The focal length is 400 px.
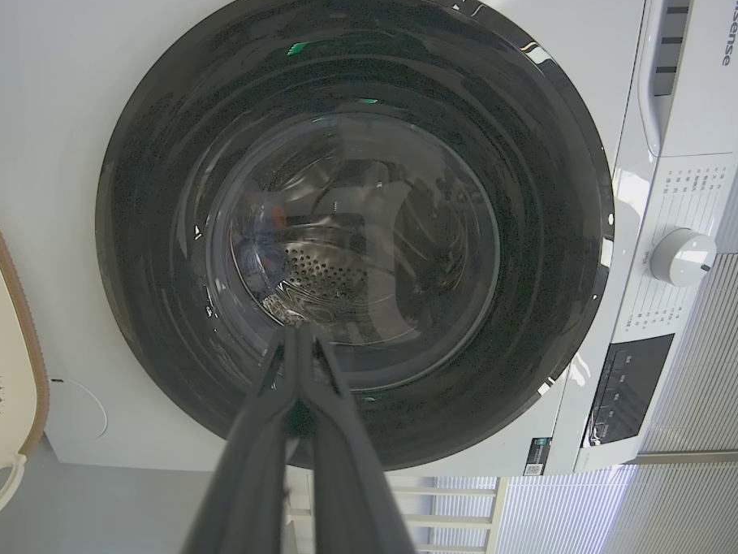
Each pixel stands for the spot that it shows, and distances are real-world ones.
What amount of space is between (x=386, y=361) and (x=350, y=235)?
0.145 m

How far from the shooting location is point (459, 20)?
27.5 cm

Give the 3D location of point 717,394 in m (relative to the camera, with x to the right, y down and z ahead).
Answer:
(1.147, 0.388, 1.446)

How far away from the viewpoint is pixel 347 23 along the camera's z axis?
27.3cm

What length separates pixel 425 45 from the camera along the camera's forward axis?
11.20 inches

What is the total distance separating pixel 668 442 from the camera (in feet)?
5.042

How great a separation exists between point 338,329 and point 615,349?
28.4 cm

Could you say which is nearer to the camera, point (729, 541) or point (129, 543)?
point (129, 543)

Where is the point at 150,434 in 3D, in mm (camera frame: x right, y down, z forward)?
(-273, 200, 465)

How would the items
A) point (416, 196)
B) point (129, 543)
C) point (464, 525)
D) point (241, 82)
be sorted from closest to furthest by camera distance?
point (241, 82)
point (416, 196)
point (129, 543)
point (464, 525)

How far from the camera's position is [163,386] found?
37.9 cm

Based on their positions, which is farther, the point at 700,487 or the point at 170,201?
the point at 700,487

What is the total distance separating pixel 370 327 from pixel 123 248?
261 millimetres

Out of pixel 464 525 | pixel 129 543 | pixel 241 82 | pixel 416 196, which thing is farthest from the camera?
pixel 464 525

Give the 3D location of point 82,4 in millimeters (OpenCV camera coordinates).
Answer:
(-230, -222, 275)

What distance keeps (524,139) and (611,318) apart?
0.216m

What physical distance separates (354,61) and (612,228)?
240 mm

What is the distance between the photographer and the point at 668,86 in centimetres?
33.0

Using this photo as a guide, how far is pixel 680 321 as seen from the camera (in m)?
0.433

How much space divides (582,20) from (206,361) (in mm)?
425

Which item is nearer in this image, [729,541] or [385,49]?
[385,49]

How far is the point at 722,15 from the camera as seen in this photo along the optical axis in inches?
12.03

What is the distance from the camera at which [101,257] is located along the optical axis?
32.7cm
